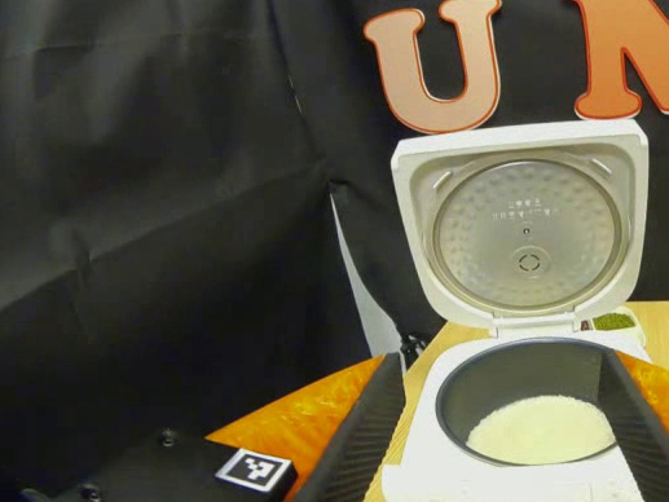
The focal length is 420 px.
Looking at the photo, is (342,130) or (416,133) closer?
(416,133)

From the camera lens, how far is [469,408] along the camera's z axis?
405 mm

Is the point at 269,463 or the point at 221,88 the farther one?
the point at 221,88

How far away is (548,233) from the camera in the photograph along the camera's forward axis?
0.360m

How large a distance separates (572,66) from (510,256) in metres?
0.461

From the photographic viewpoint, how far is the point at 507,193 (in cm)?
35.4

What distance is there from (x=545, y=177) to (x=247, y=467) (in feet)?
1.136

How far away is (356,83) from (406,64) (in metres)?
0.195

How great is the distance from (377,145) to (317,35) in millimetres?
378

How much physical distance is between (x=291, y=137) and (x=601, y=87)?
754 mm

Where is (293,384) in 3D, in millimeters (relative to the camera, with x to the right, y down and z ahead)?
(-131, 387, 1032)

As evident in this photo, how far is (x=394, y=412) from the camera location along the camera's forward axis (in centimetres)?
14.3

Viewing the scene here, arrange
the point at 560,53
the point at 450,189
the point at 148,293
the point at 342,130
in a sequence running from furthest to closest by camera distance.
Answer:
the point at 342,130, the point at 148,293, the point at 560,53, the point at 450,189

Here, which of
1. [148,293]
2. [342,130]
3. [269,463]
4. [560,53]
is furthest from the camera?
[342,130]

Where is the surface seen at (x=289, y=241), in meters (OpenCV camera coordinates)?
(-0.114, -0.024, 1.029)

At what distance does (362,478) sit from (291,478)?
3.4cm

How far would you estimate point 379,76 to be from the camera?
3.012ft

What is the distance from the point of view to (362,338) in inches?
52.28

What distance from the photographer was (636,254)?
0.324 meters

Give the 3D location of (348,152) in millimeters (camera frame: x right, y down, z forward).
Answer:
(30, -294, 1077)

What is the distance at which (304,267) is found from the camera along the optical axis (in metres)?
1.079

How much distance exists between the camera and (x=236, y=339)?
88.5 cm

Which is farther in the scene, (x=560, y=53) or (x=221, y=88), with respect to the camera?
(x=221, y=88)
